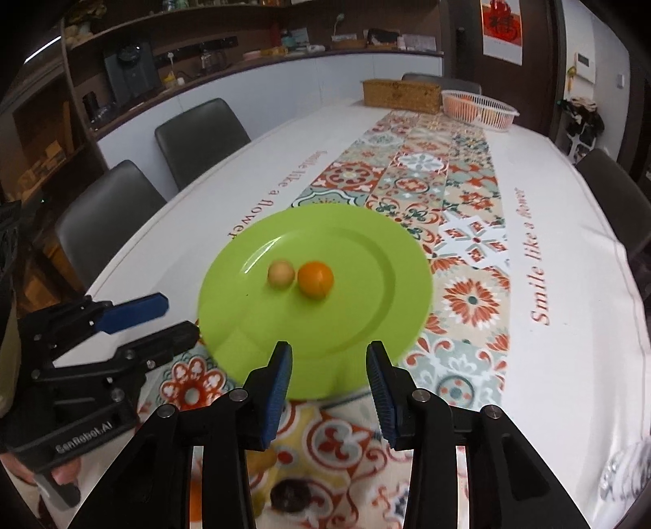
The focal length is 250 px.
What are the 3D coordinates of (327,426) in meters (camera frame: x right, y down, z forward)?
(-0.002, 0.106, 0.160)

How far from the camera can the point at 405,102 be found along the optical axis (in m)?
0.631

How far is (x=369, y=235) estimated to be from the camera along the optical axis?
0.847 feet

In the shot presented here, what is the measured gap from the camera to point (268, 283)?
0.246 m

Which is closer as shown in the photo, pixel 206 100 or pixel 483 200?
pixel 483 200

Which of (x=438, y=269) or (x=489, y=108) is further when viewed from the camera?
(x=489, y=108)

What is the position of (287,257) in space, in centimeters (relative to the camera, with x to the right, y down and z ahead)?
(-4.4, -2.4, 26.6)

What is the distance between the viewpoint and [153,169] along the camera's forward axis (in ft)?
2.356

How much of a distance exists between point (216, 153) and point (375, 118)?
2.109ft

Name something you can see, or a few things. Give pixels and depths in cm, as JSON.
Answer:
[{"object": "dark round fruit", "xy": [290, 495], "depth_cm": 11.3}, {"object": "blurred yellow fruit", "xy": [261, 462], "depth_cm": 13.0}]

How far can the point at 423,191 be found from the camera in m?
0.327

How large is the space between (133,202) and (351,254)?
757mm

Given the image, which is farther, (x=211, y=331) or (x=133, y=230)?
(x=133, y=230)

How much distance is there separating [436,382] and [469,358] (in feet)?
0.120

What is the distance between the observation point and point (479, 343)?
18.2cm

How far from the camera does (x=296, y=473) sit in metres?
0.138

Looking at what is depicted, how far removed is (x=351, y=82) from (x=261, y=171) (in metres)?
1.544

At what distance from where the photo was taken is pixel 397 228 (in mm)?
250
